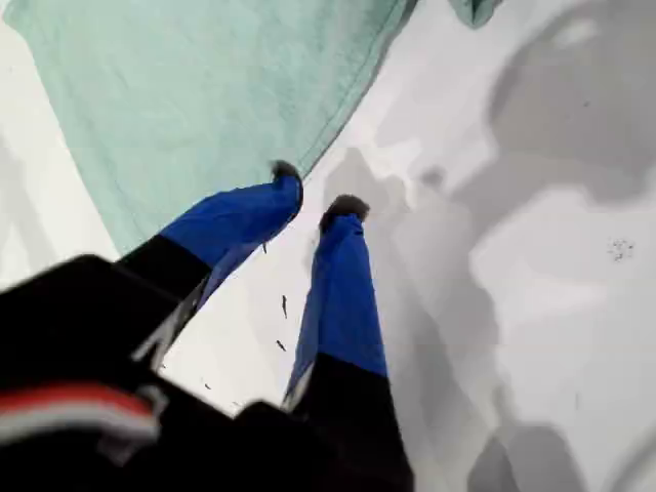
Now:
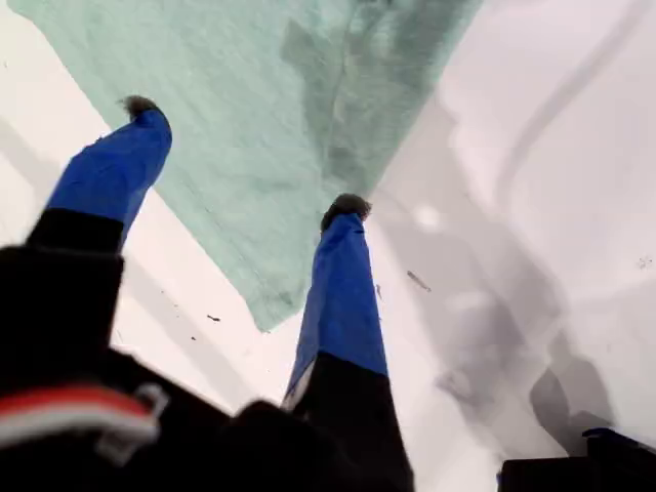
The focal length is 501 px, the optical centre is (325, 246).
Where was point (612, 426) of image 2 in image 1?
out of view
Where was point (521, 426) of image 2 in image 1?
out of view
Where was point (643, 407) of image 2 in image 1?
out of view
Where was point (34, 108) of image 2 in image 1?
out of view
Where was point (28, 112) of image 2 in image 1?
out of view
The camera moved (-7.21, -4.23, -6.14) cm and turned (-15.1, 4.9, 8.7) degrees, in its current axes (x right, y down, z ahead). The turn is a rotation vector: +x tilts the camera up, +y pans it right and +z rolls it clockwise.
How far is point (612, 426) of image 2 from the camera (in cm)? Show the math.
Match in image 1: out of view, so can't triangulate
Depth ≈ 25.3 cm
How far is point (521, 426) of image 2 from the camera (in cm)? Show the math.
Match in image 1: out of view, so can't triangulate
Depth ≈ 27.5 cm
